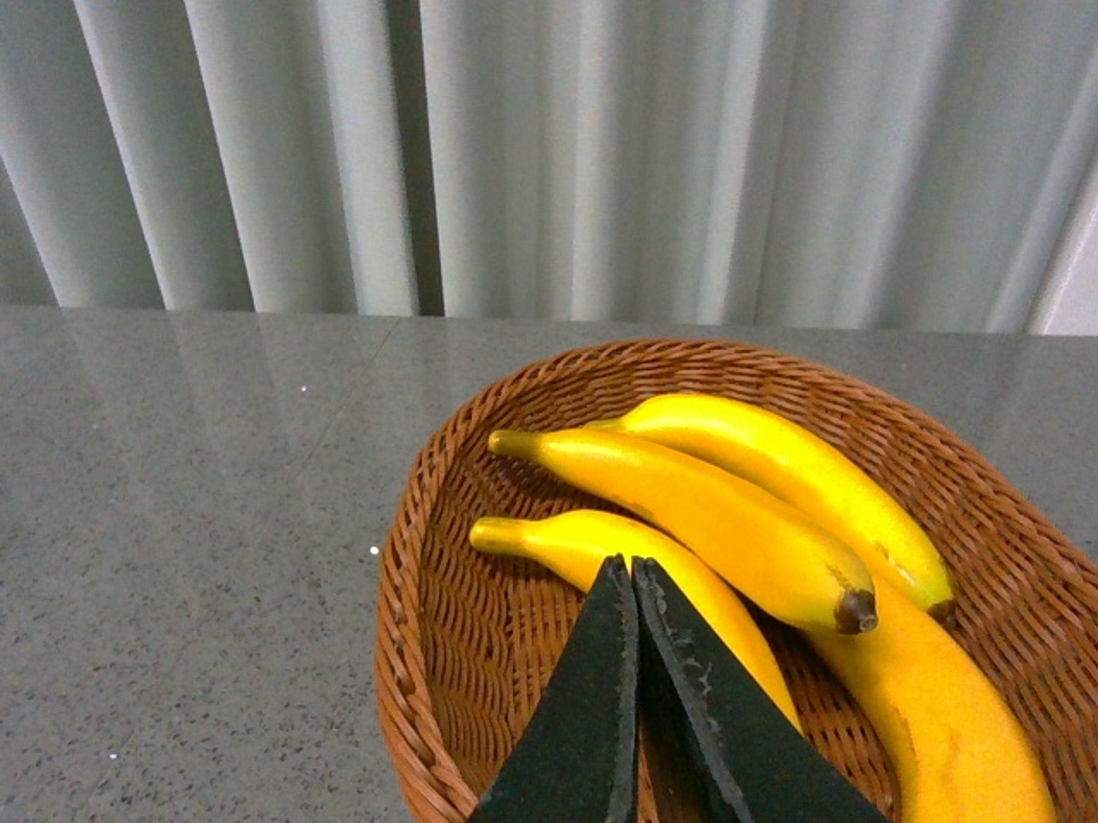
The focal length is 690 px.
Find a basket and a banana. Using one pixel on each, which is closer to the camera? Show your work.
Basket: pixel (474, 624), depth ≈ 27.2 cm
Banana: pixel (802, 575), depth ≈ 22.0 cm
Depths: 22.0 < 27.2
Answer: banana
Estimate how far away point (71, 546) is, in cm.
34.8
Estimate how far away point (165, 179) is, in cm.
56.7
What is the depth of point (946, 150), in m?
0.544
